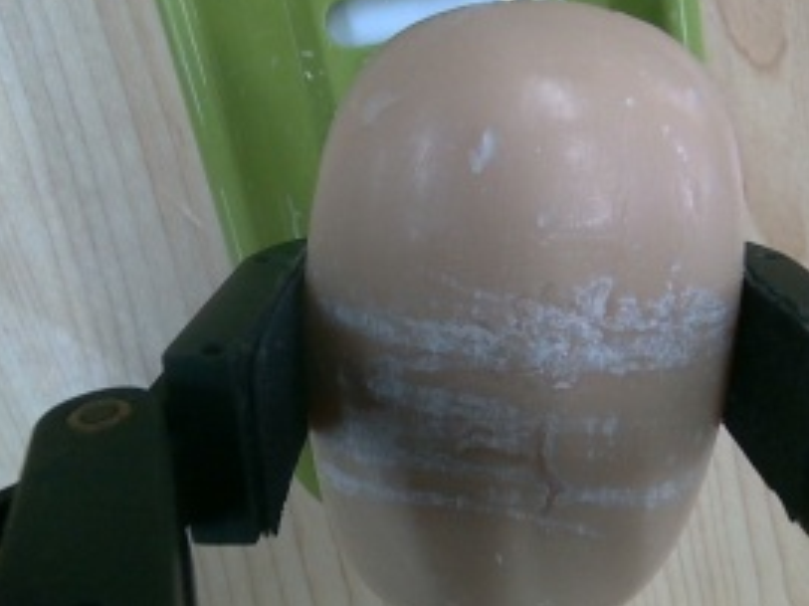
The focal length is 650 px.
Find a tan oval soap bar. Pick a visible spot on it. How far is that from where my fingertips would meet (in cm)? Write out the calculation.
Where the fingertips would meet: at (524, 303), depth ≈ 11.2 cm
Tan oval soap bar: at (523, 243), depth ≈ 6.8 cm
Ahead = object depth - fingertip depth = 6.8 - 11.2 = -4.4 cm
Right of the fingertips ≈ -0.4 cm
Down from the fingertips ≈ -0.9 cm
Total distance = sqrt(ahead^2 + right^2 + down^2) = sqrt((-4.4)^2 + (-0.4)^2 + (-0.9)^2) = 4.5 cm
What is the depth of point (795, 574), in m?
0.181
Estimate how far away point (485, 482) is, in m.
0.075
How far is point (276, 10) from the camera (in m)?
0.127
